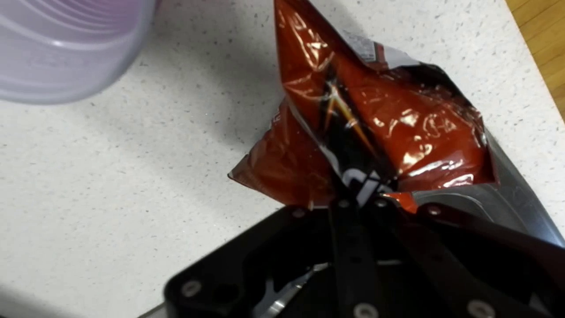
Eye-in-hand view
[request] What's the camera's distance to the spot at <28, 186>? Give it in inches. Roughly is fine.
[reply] 12 inches
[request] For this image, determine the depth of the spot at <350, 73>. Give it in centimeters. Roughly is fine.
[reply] 13 centimeters
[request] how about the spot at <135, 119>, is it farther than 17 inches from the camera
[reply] no
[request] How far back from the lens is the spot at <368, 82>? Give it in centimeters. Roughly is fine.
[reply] 13 centimeters
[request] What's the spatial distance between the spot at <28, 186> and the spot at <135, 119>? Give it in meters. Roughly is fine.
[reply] 0.14 meters
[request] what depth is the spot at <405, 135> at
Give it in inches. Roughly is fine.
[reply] 5 inches
